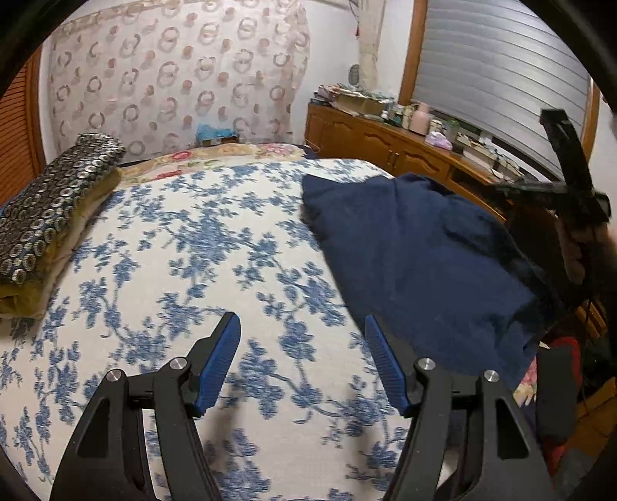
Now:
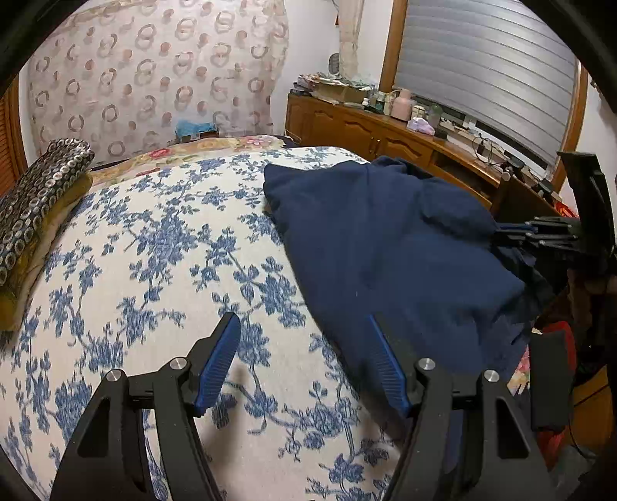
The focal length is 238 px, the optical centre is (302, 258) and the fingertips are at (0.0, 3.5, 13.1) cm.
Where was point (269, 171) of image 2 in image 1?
[309, 182]
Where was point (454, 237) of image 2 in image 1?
[474, 251]
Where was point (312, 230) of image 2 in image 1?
[350, 239]
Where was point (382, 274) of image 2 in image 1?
[413, 282]
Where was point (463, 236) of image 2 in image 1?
[483, 250]
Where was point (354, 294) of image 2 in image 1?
[388, 300]
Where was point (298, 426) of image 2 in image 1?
[340, 416]
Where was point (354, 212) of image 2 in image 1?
[388, 225]
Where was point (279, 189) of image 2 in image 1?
[318, 199]
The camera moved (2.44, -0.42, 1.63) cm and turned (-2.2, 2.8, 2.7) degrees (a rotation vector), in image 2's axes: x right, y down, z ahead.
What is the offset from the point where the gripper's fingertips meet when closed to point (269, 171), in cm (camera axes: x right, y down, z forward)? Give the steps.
In image 1: (309, 182)
Lens distortion: too large to triangulate
Estimated depth ≈ 26.8 cm
Right of the camera ≈ -3.9 cm
Down from the camera ≈ -10.4 cm
Offset = (right, down, depth) − fingertips = (-3.9, -10.4, 26.8) − (0.0, 3.5, 13.1) = (-3.9, -13.9, 13.7) cm
Between the fingers? no
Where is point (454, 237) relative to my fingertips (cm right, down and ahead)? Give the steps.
In image 1: (474, 251)
Lens distortion: too large to triangulate
Estimated depth ≈ 21.3 cm
Right of the camera ≈ 15.9 cm
Down from the camera ≈ -2.3 cm
Offset = (right, down, depth) − fingertips = (15.9, -2.3, 21.3) − (0.0, 3.5, 13.1) = (15.9, -5.8, 8.2) cm
Between the fingers? no
